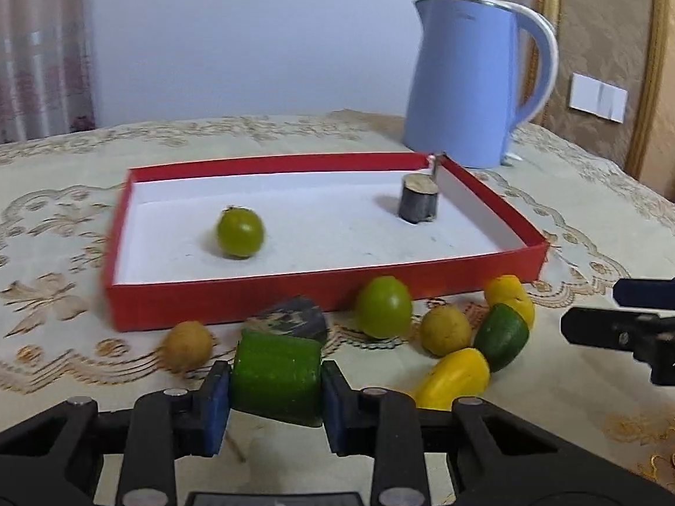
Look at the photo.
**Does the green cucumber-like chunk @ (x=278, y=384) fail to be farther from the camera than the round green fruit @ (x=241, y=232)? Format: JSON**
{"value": "yes"}

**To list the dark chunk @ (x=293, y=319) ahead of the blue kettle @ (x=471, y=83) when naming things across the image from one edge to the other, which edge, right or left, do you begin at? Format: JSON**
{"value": "left"}

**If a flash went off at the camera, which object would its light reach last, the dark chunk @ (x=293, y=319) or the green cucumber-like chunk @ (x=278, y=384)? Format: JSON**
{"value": "the dark chunk"}

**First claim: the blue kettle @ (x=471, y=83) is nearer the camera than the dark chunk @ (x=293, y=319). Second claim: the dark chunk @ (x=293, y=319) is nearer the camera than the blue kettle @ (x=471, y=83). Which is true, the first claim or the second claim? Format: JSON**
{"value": "the second claim"}

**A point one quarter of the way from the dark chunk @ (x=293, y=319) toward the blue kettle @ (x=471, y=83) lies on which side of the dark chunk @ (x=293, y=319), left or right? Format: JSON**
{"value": "right"}

